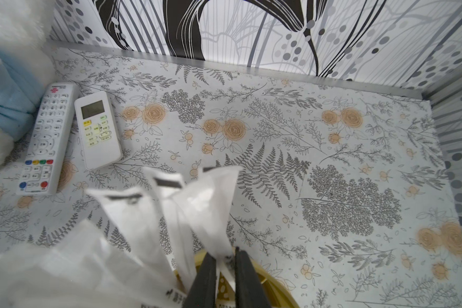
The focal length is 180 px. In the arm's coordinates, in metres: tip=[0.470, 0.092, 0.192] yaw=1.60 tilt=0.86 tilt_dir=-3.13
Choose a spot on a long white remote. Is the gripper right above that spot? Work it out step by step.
Long white remote: pixel (40, 177)
Going straight down, the gripper lands at: (227, 261)
Gap right in the picture ≈ -0.274 m
Gap up in the picture ≈ 0.087 m
Picture right, in the arm's axes = (cos(yaw), sin(yaw)) = (cos(1.60), sin(1.60)) = (-0.029, 1.000)
Picture up, in the arm's axes = (-sin(yaw), cos(yaw)) = (-1.000, -0.029)
Move = gap right × picture right + gap up × picture up = -0.274 × (-0.029, 1.000) + 0.087 × (-1.000, -0.029) = (-0.079, -0.277) m
New position = tip + move = (0.470, 0.092) + (-0.079, -0.277) = (0.391, -0.185) m
Distance to move = √((-0.079)² + (-0.277)²) = 0.288 m
Lined up (within 0.02 m)? 0.288 ≥ 0.02, so no
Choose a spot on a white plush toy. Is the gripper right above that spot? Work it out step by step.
White plush toy: pixel (13, 69)
Going straight down, the gripper lands at: (227, 261)
Gap right in the picture ≈ -0.297 m
Gap up in the picture ≈ 0.213 m
Picture right, in the arm's axes = (cos(yaw), sin(yaw)) = (cos(1.60), sin(1.60)) = (-0.029, 1.000)
Picture up, in the arm's axes = (-sin(yaw), cos(yaw)) = (-1.000, -0.029)
Move = gap right × picture right + gap up × picture up = -0.297 × (-0.029, 1.000) + 0.213 × (-1.000, -0.029) = (-0.204, -0.303) m
New position = tip + move = (0.470, 0.092) + (-0.204, -0.303) = (0.266, -0.211) m
Distance to move = √((-0.204)² + (-0.303)²) = 0.365 m
Lined up (within 0.02 m)? 0.365 ≥ 0.02, so no
